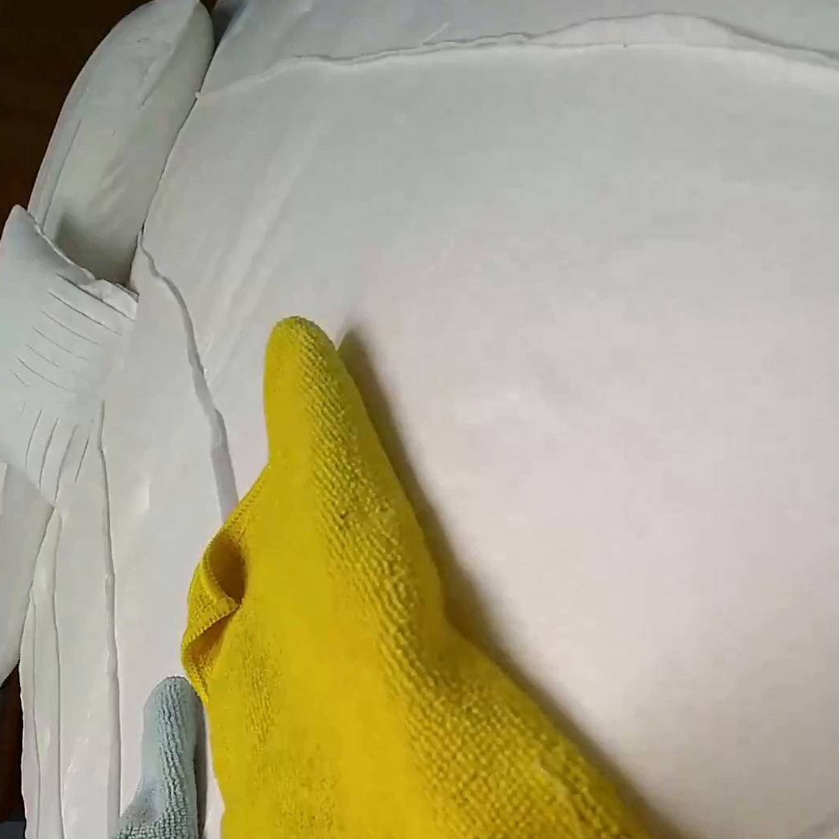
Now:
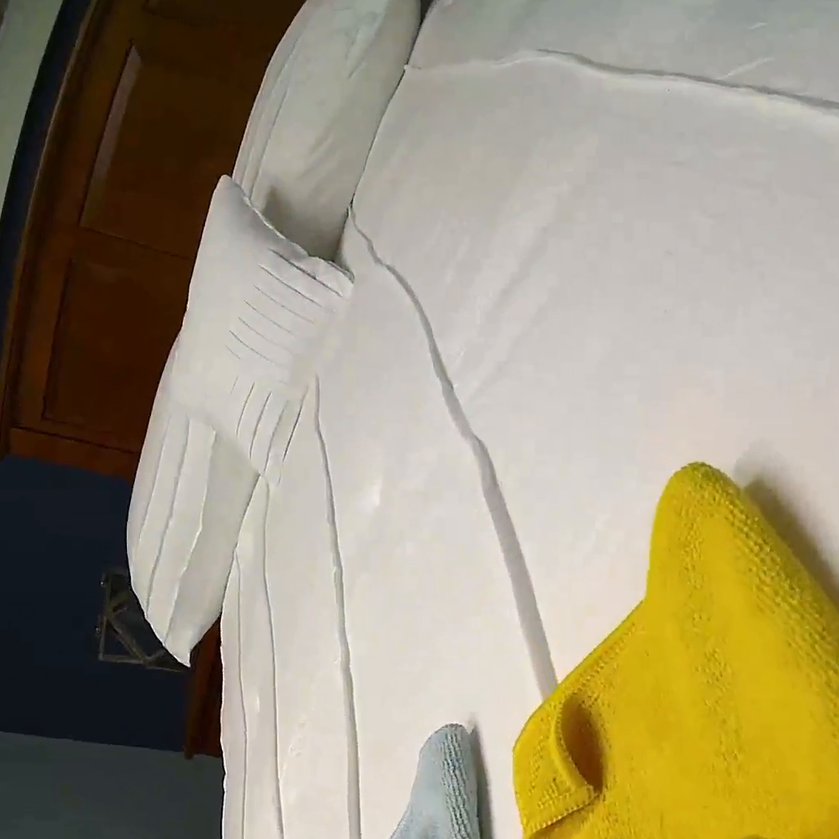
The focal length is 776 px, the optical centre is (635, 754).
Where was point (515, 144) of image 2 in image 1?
[267, 143]
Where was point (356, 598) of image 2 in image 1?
[123, 600]
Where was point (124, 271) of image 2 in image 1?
out of view
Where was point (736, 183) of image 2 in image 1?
[411, 127]
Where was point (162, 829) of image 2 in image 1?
out of view
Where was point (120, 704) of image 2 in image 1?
out of view
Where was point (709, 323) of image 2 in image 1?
[378, 246]
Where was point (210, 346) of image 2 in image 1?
out of view
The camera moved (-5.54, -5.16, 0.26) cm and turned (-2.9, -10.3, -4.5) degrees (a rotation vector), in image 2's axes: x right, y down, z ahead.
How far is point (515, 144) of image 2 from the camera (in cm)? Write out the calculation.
In image 1: (267, 143)
Lens distortion: too large to triangulate
Depth: about 48.9 cm
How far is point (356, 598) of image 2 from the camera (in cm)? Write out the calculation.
In image 1: (123, 600)
Lens distortion: too large to triangulate
Depth: about 64.5 cm
